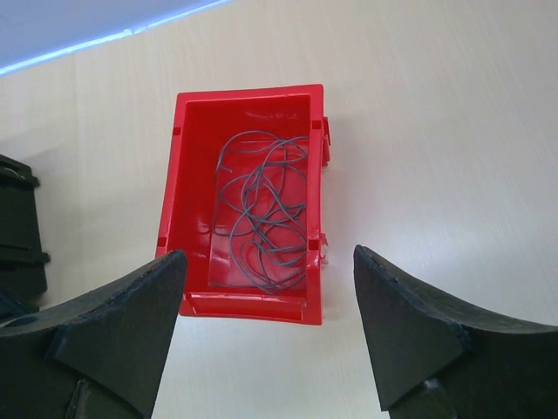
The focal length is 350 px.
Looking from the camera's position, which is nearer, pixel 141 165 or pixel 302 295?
pixel 302 295

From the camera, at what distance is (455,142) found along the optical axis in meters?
0.308

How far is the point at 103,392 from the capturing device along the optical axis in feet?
0.266

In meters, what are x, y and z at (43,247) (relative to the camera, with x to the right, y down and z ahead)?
(-0.250, 0.037, 0.359)

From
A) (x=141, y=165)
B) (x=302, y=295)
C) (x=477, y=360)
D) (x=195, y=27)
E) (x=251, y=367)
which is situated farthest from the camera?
(x=195, y=27)

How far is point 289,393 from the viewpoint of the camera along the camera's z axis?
285 mm

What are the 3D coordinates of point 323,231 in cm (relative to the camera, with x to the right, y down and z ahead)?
(3.8, 1.8, 31.1)

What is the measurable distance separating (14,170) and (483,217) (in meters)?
0.452

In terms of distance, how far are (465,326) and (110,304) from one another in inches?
3.20

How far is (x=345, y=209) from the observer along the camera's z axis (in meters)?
0.311

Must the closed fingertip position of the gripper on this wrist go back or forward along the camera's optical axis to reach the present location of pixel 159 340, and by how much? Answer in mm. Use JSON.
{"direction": "back", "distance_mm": 31}

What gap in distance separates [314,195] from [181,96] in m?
0.136

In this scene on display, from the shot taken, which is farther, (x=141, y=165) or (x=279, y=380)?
(x=141, y=165)

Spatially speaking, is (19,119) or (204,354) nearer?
(204,354)

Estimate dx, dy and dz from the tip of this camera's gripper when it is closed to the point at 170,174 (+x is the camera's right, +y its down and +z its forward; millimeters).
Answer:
(-79, -48, 114)

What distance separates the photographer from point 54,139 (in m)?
0.389

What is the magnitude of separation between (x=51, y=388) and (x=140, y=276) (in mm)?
47

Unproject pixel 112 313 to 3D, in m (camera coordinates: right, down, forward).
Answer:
(-0.042, 0.026, 0.086)

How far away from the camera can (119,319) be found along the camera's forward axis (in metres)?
0.090

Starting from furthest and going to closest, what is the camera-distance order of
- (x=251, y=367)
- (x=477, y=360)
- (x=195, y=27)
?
(x=195, y=27), (x=251, y=367), (x=477, y=360)

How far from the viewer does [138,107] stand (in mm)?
379

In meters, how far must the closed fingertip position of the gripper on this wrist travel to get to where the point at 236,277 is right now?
0.172

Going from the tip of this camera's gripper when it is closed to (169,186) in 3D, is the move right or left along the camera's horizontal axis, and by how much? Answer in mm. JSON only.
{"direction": "left", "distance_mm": 79}

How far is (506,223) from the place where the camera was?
0.935 ft

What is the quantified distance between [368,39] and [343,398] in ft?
1.100

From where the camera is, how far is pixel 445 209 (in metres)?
0.296

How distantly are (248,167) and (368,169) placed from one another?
0.112 meters
